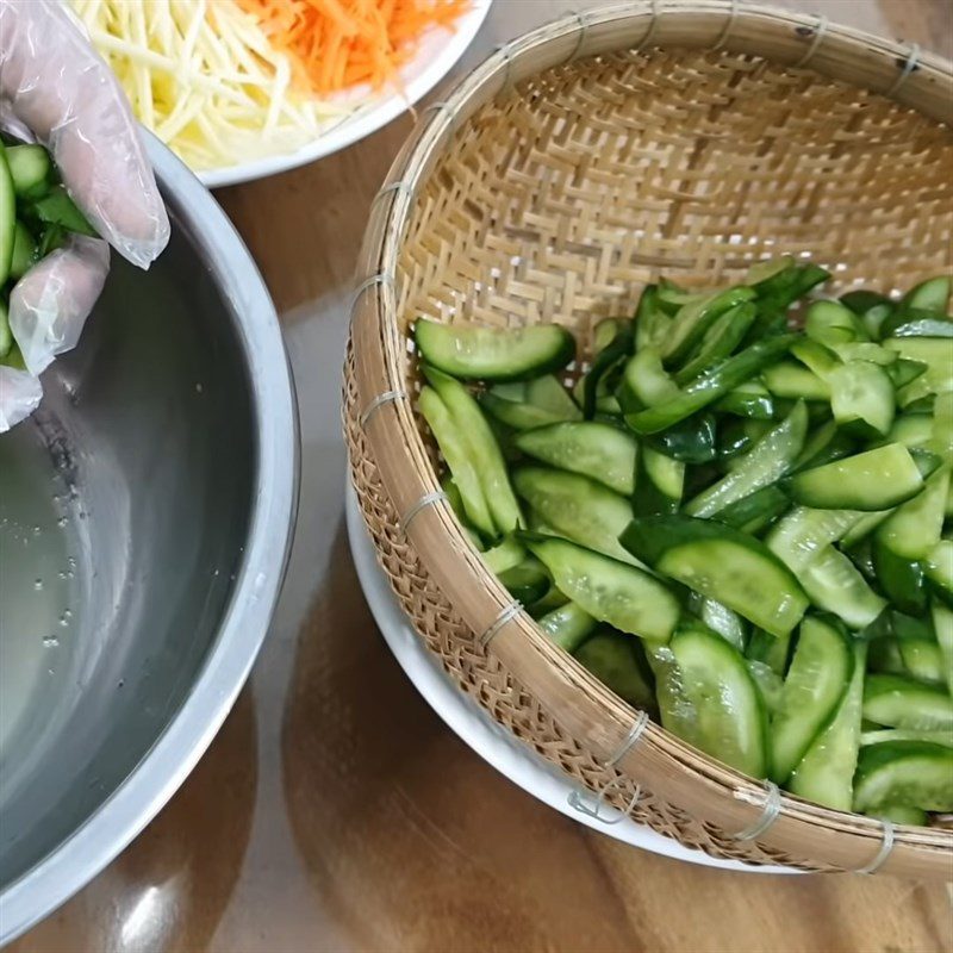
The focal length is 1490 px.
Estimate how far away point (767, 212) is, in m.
0.598
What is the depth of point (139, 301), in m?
0.526
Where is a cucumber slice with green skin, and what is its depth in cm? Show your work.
Position in the image: (721, 568)
Endpoints: (633, 523), (804, 609)
Apparent size = √((804 - 633)² + (609 - 523)²) = 191 px
Physical size ≈ 6.2 cm
Distance = focal length × physical size / apparent size = 1490 × 6.2 / 191 = 48.4 cm
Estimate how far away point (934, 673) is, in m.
0.509
